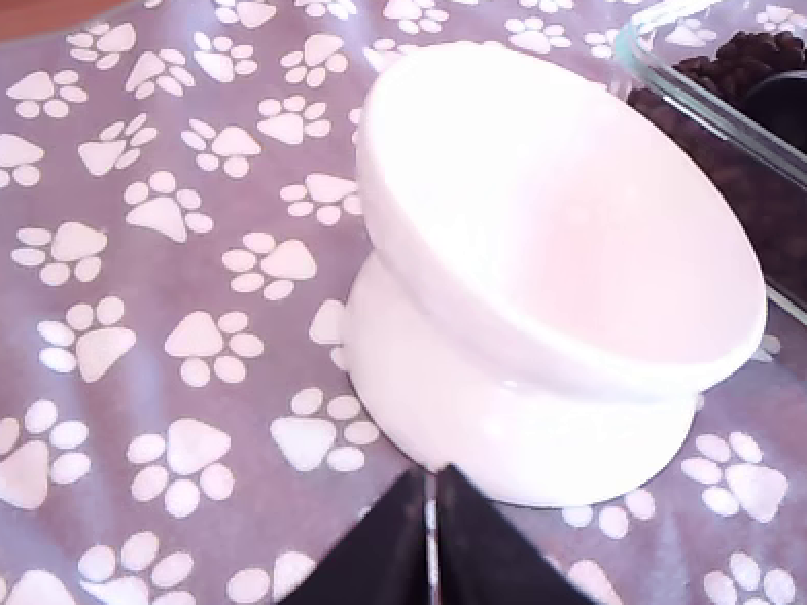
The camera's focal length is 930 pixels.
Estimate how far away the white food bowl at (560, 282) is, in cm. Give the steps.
Physical size ≈ 13.6 cm
Opposite edges: (394, 439), (641, 117)
Apparent size = √((641 − 394)² + (439 − 117)²) = 406 px
Distance from the camera = focal length × physical size ÷ apparent size = 930 × 13.6 ÷ 406 = 31.2 cm
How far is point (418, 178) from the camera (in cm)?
26.1
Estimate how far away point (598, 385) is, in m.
0.230
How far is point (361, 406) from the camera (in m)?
0.297
